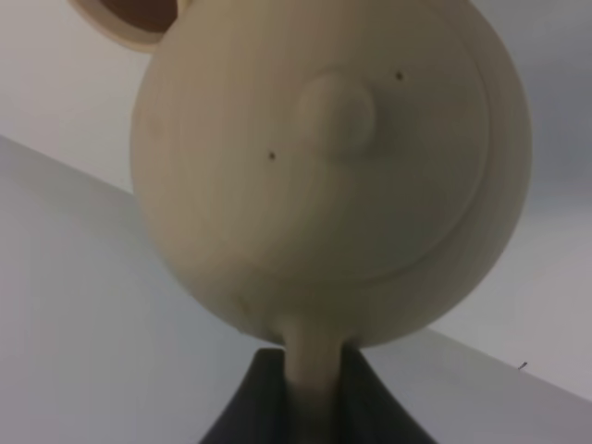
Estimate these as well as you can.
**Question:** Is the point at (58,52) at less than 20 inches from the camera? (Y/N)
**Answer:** Y.

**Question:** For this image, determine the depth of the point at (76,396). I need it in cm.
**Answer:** 32.4 centimetres.

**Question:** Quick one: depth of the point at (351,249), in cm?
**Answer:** 10.2 centimetres.

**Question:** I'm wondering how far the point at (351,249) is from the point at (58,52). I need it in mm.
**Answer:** 247 millimetres.

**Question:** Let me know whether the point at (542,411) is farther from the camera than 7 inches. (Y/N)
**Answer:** Y.

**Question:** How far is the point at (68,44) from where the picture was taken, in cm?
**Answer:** 28.1 centimetres.

